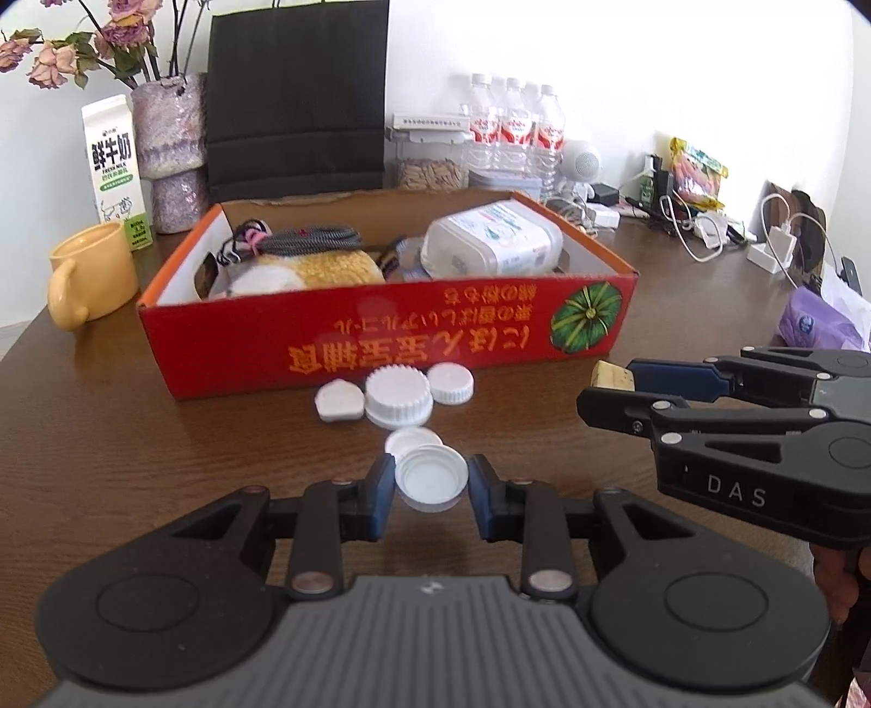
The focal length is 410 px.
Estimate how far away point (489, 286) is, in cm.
23.2
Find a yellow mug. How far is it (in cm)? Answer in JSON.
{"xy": [92, 281], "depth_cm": 28.2}
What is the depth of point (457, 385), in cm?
24.5
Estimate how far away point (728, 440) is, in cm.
9.8
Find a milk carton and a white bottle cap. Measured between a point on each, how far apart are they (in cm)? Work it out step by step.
Milk carton: at (113, 165), depth ≈ 36.5 cm
White bottle cap: at (397, 391), depth ≈ 22.7 cm
Offset in the image plane ≈ 49.0 cm
Depth offset = 36.5 - 22.7 = 13.8 cm
Total distance = sqrt(offset in the image plane^2 + depth offset^2) = sqrt(49.0^2 + 13.8^2) = 50.9 cm
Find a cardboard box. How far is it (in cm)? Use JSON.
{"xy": [310, 337], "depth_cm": 22.4}
